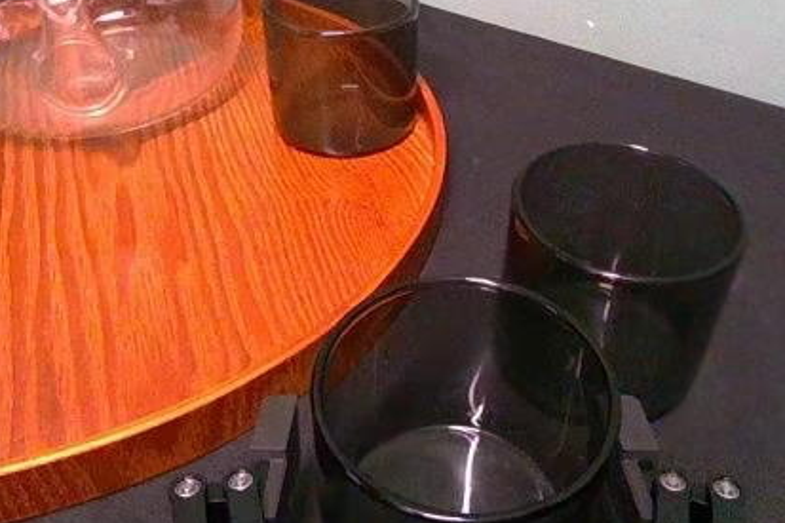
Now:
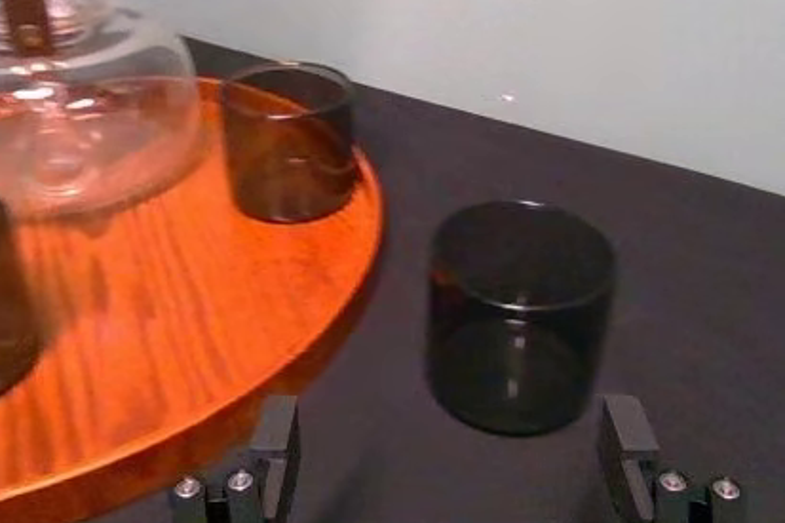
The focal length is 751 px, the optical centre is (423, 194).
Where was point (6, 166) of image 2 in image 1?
[26, 81]
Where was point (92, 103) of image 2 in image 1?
[123, 15]
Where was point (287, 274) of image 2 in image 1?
[338, 217]
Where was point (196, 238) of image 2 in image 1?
[236, 171]
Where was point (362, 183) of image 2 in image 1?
[424, 115]
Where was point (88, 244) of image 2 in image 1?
[116, 173]
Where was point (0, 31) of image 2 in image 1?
out of view
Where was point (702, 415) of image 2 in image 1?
out of view
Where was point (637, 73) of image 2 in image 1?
out of view
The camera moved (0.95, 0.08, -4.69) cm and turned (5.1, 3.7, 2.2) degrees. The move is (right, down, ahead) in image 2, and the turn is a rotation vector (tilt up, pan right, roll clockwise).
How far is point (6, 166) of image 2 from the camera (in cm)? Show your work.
Same point in image 1: (26, 81)
Lens distortion: small
Corrected for the turn = (26, 81) rotated by (-5.1, -3.7, -2.2) degrees = (-37, 162)
Parallax in x = -37 - 6 = -43 px
Pixels from centre = -37 - 423 = -460 px
Depth = (focal length * move right - pixels from centre * move ahead) / parallax = (751 * 0.95 - (-460) * (-4.69)) / (-43) = (713.45 - 2157.4) / (-43) = -1443.95 / (-43) = 33.6 cm
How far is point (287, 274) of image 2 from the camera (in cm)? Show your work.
Same point in image 1: (338, 217)
Lens distortion: small
Corrected for the turn = (338, 217) rotated by (-5.1, -3.7, -2.2) degrees = (290, 289)
Parallax in y = 289 - 274 = 15 px
Pixels from centre = 289 - 194 = 95 px
Depth = (focal length * move down - pixels from centre * move ahead) / parallax = (751 * 0.08 - 95 * (-4.69)) / 15 = (60.08 - (-445.55)) / 15 = 505.63 / 15 = 33.7 cm
